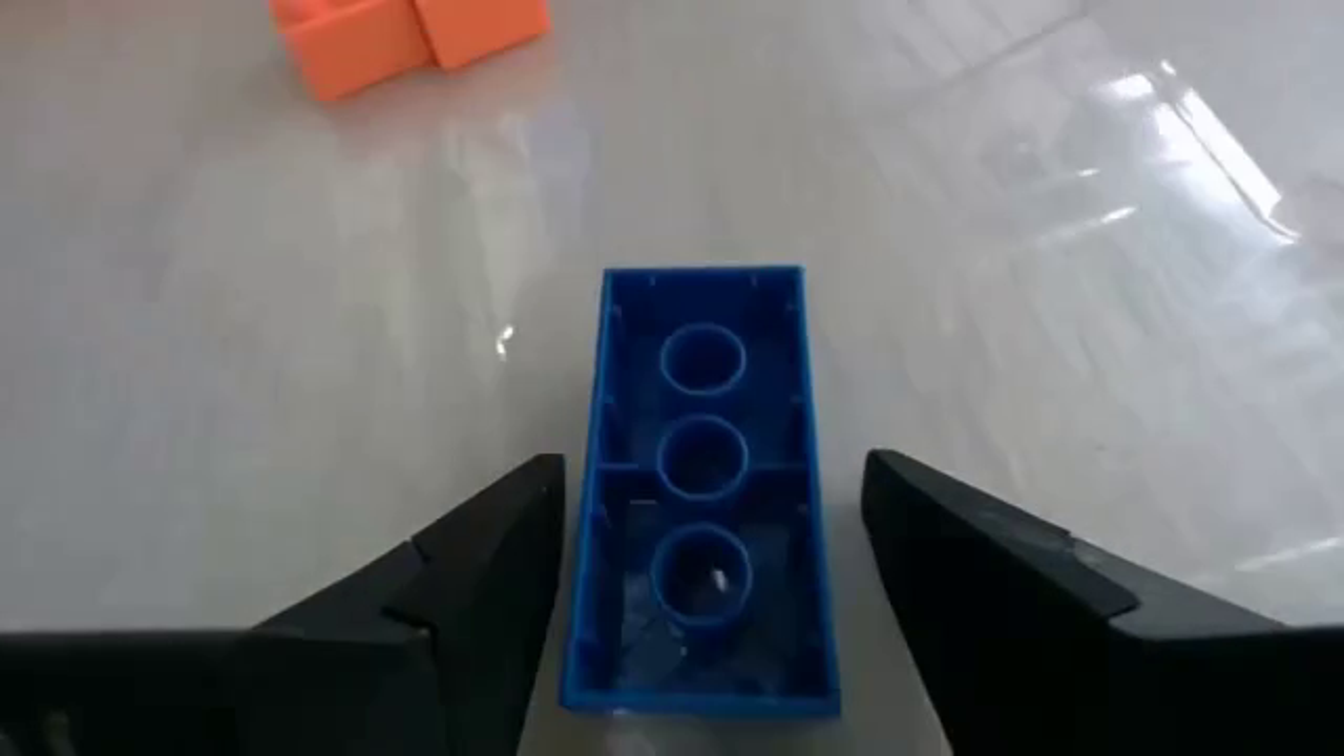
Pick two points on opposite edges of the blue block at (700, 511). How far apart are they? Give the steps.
Real size: about 6.3 cm
Opposite edges: (700, 269), (700, 715)
Size in the image = 715 - 269 = 446 px
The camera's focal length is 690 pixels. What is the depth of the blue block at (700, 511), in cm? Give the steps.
Distance = focal length * real size / size in the image = 690 * 6.3 / 446 = 9.7 cm
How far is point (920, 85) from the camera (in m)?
0.158
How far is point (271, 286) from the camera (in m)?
0.142
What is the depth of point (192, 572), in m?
0.111
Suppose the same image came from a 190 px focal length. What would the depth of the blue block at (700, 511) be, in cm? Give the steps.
Distance = focal length * real size / size in the image = 190 * 6.3 / 446 = 2.7 cm
